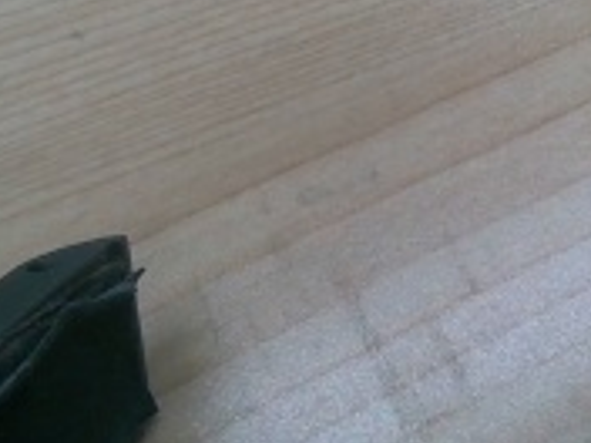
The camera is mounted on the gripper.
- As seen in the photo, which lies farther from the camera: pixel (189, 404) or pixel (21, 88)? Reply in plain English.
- My answer is pixel (21, 88).
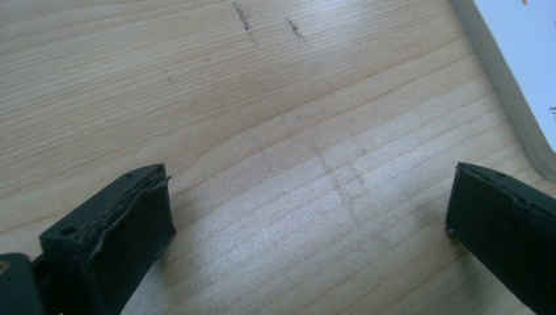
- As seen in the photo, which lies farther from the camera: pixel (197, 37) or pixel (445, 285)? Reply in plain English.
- My answer is pixel (197, 37).
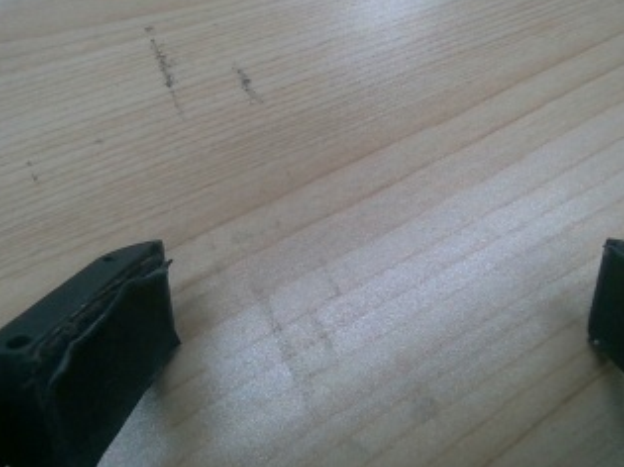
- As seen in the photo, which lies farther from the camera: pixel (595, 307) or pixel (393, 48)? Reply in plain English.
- My answer is pixel (393, 48).
